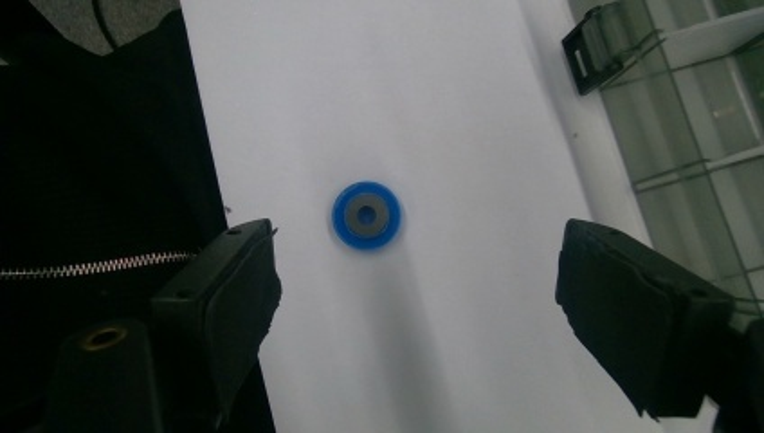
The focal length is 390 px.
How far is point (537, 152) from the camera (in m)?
0.176
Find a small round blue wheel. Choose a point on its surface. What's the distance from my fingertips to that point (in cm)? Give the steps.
Where the fingertips would meet: pixel (412, 239), depth: about 11.2 cm
Small round blue wheel: pixel (366, 208), depth: about 16.8 cm
Ahead = object depth - fingertip depth = 16.8 - 11.2 = 5.6 cm
Right of the fingertips: about -1.5 cm
Down from the fingertips: about -1.0 cm
Straight-line distance = sqrt(ahead^2 + right^2 + down^2) = sqrt(5.6^2 + (-1.5)^2 + (-1.0)^2) = 5.9 cm
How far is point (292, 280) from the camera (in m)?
0.171
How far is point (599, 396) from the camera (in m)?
0.164
